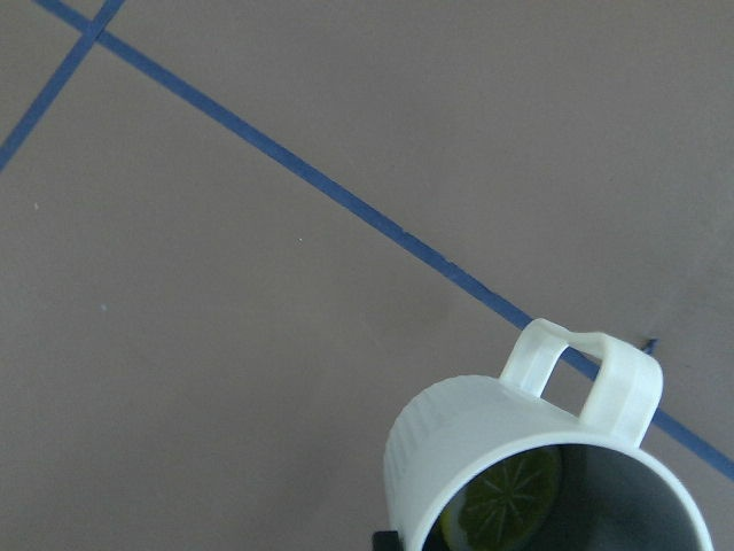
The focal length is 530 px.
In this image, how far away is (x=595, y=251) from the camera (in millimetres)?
335

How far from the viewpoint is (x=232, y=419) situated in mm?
331

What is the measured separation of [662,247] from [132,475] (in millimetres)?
360

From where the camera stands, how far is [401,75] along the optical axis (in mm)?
336

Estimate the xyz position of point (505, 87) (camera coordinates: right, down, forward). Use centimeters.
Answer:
(8.7, -12.0, 33.6)

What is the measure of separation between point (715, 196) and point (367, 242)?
0.726ft

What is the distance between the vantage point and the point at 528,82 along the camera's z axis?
13.25 inches

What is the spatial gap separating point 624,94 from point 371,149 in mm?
164

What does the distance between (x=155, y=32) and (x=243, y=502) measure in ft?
0.98

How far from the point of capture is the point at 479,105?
33.6 cm

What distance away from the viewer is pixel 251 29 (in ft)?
1.10

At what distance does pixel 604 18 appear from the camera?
13.28 inches

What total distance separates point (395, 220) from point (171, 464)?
0.20 meters

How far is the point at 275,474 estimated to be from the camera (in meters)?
0.33

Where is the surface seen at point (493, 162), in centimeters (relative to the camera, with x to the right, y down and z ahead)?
(7.9, -7.3, 33.6)

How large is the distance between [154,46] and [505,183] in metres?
0.24

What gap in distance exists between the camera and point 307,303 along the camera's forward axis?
1.093 feet

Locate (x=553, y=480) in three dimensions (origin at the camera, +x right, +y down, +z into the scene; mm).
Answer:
(77, 83, 220)
